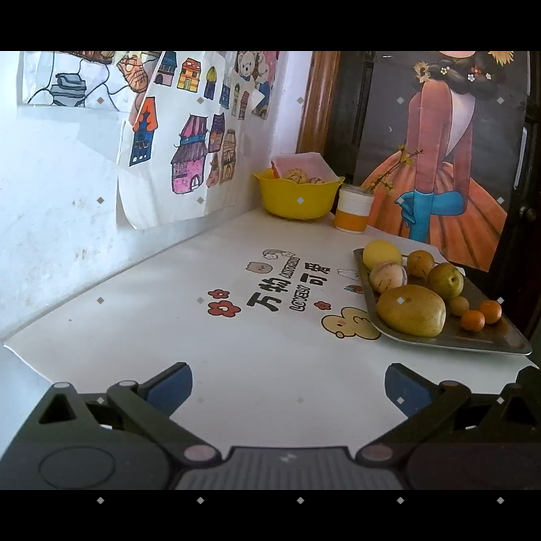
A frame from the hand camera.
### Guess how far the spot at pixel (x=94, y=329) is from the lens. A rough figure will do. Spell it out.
Twenty-one centimetres.

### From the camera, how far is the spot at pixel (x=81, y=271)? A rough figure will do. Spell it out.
Twenty-six centimetres.

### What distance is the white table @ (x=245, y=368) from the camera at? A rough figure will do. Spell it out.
Twenty-one centimetres.

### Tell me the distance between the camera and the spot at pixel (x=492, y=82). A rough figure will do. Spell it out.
Seventy centimetres.

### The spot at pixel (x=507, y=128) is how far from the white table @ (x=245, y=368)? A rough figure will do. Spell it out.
One hundred seventeen centimetres.

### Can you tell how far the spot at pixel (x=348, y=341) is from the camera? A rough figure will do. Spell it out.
Twenty-five centimetres.

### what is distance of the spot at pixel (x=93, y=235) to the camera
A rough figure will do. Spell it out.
Twenty-six centimetres.

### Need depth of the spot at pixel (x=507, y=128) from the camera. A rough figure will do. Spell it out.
Seventy-four centimetres.

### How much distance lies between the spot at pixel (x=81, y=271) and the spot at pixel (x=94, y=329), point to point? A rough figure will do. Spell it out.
Eight centimetres.

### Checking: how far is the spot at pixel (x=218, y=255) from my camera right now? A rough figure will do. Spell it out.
Forty-one centimetres.

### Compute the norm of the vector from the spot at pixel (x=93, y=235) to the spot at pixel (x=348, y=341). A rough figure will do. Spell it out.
Twenty-six centimetres.

